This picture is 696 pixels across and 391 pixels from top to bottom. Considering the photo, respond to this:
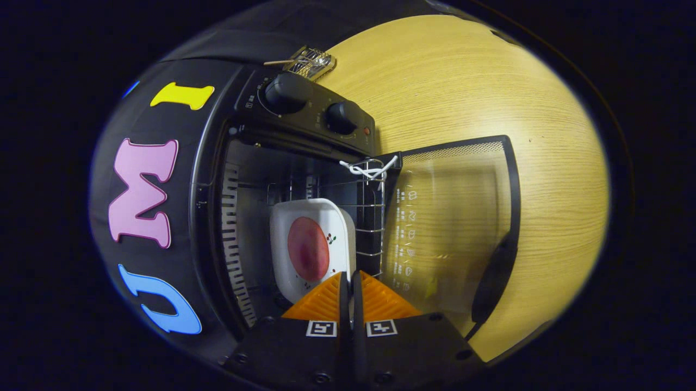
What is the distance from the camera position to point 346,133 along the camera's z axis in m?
0.16

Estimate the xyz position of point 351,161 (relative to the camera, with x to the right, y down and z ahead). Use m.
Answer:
(-0.001, -0.049, 0.183)

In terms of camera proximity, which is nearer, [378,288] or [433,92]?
[378,288]

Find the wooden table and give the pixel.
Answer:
[467,81]

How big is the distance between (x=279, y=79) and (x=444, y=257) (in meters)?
0.25

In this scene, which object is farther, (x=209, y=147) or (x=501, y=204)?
(x=501, y=204)

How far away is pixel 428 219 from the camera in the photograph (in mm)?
190

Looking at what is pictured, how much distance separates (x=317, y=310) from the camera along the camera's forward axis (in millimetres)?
85

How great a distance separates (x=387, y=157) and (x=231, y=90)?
16.0 cm

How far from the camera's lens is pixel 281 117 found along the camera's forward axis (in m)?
0.11

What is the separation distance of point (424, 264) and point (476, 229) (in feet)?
0.25

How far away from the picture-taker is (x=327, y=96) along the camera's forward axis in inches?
5.67

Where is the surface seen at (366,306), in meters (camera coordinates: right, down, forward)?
(0.008, 0.072, 0.090)

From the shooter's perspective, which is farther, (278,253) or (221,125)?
(278,253)

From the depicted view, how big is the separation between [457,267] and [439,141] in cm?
16.7

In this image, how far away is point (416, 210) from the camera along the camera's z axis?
200 millimetres

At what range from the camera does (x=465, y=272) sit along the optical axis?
15.4cm

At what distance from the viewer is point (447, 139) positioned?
0.17m
